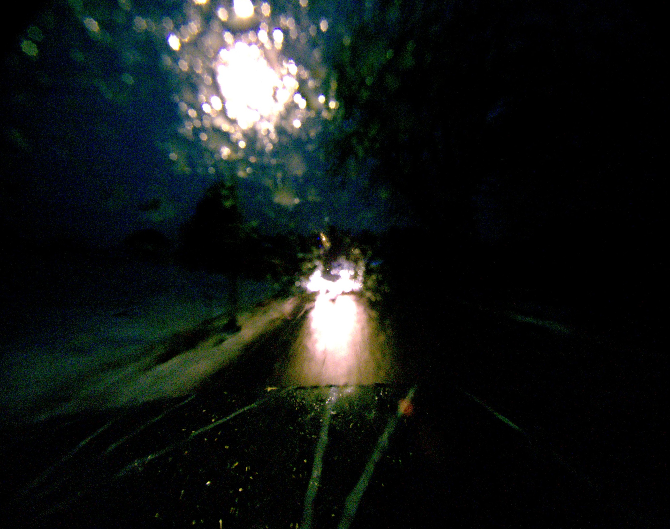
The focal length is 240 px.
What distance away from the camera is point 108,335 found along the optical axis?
689 cm

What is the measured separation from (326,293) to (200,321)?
6984mm

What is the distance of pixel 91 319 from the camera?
8188mm

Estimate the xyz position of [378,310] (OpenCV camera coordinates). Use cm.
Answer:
(156, 163, 878)

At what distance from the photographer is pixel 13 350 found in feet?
17.9

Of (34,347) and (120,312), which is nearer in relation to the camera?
(34,347)

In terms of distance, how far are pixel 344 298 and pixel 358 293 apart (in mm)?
2037

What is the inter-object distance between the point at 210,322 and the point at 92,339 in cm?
289

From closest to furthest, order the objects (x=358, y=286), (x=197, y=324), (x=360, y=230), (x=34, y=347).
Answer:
(x=34, y=347)
(x=197, y=324)
(x=358, y=286)
(x=360, y=230)

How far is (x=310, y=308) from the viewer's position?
9.59 m

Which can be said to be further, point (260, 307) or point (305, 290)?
point (305, 290)

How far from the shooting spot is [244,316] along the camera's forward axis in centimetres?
890

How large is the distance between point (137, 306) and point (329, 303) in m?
8.76

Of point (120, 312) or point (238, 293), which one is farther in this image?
point (238, 293)

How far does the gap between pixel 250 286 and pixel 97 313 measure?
11.7 meters

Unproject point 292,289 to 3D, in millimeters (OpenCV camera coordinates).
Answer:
(-3154, 1609, 17038)

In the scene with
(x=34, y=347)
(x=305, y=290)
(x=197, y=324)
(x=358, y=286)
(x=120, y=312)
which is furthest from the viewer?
(x=358, y=286)

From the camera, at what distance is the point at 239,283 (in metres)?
22.3

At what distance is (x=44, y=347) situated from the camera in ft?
18.8

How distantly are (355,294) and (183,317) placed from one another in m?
8.52

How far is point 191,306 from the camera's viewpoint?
11.3 m

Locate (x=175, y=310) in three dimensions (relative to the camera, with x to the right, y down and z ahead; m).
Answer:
(-7.10, 1.89, 10.38)

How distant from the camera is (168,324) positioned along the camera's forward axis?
8401 mm
